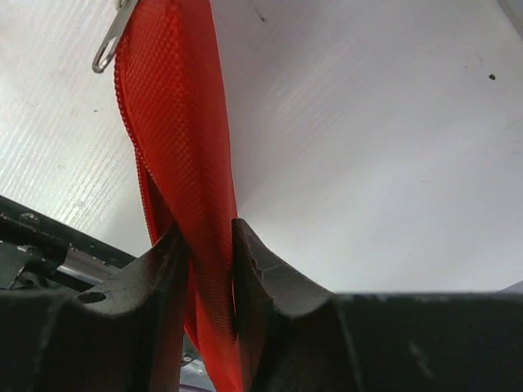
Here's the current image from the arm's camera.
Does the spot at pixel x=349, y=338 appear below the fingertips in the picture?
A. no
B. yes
B.

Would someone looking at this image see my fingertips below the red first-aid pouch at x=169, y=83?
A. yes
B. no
A.

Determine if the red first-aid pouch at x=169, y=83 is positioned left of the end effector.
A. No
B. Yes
B.

